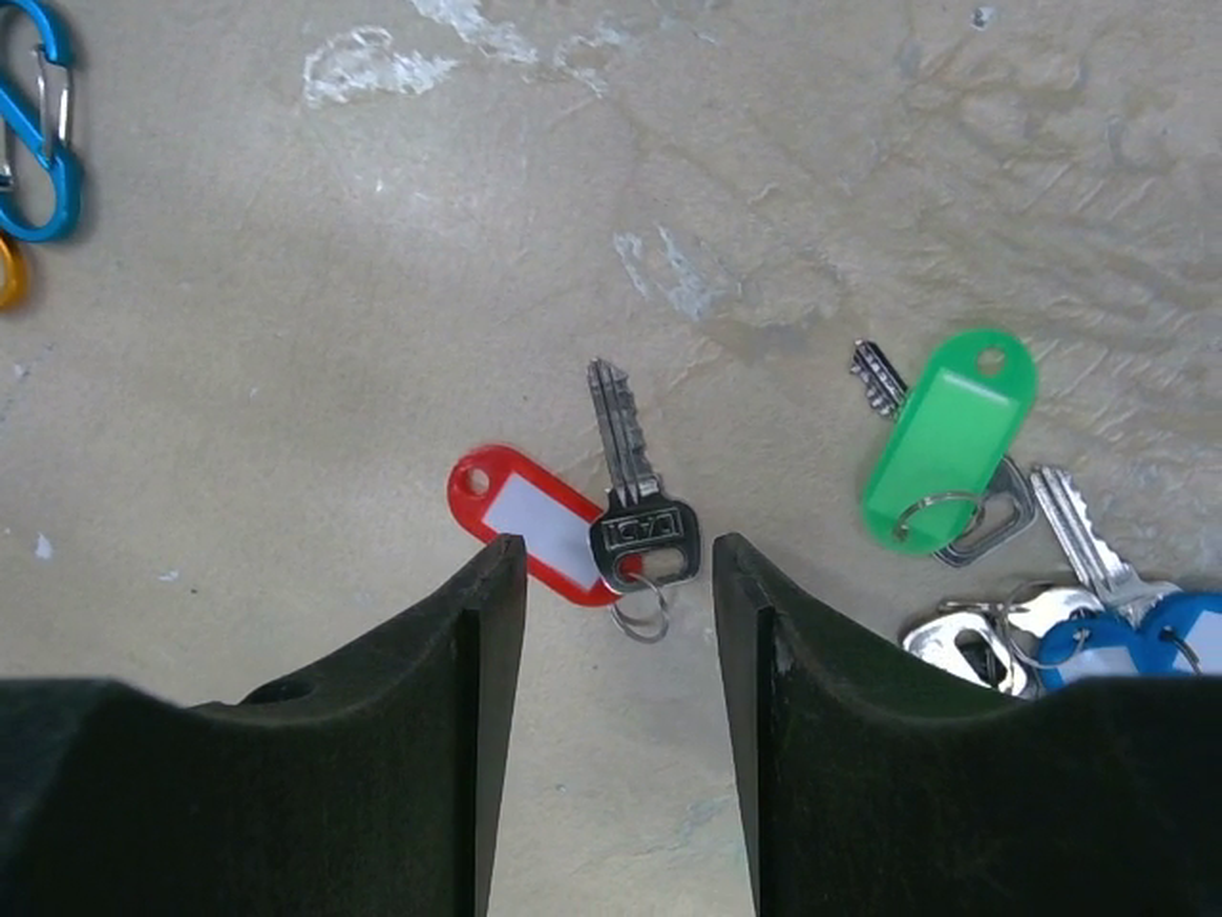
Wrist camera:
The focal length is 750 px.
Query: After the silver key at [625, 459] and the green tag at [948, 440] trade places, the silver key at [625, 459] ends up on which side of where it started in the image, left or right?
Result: right
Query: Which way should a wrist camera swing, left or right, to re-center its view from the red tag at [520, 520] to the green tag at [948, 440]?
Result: right
